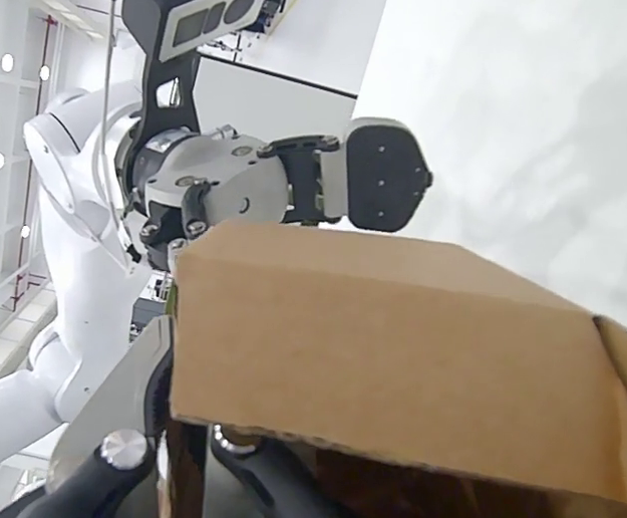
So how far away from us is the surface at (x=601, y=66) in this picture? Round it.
28 cm.

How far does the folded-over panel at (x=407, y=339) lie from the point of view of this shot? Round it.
9 cm.

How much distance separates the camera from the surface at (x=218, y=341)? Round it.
8 cm.

